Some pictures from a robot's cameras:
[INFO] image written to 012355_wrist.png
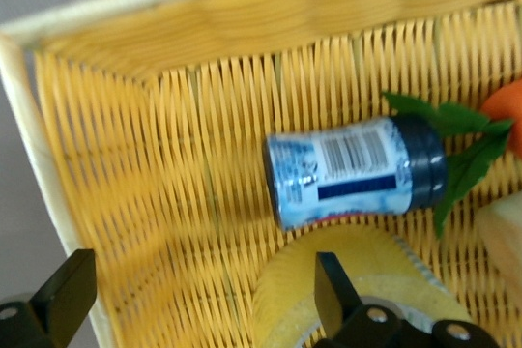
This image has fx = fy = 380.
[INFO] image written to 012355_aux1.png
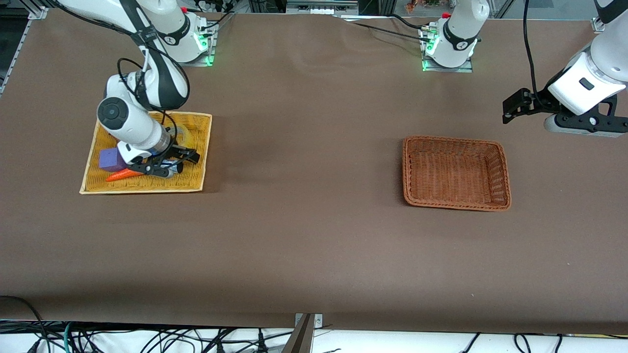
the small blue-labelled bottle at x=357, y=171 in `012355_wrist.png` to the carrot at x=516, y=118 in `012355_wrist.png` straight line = 82 mm
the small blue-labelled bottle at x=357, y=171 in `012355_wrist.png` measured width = 41 mm
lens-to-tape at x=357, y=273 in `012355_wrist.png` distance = 174 mm
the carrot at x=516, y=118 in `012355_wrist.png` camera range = 173 mm
